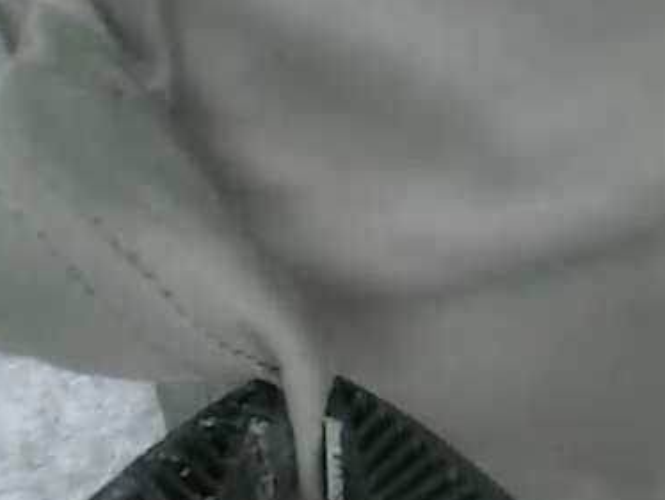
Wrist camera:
**Distance from camera: which is greater, the surface at <112, 157> or the surface at <96, 484>?**
The surface at <96, 484> is deeper.

**How far is the surface at <413, 180> from where the picture was taken?**
Looks like 140 mm.

**How far does the camera sit from the surface at <352, 317>?**
Somewhere near 151 mm.

**nearer the camera? the surface at <568, 452> or the surface at <36, 148>**
Pretty sure it's the surface at <36, 148>.

**Work out how far the surface at <136, 4> is from the camera's viewpoint.**
Approximately 130 mm.

**Straight-line distance, the surface at <36, 148> to the surface at <96, 484>?**
~78 mm

**How much is the distance from the surface at <568, 452> to the surface at <352, 317>?**
Looks like 52 mm.

**From the surface at <413, 180>, how far is the surface at <112, 157>?**
I get 51 mm.

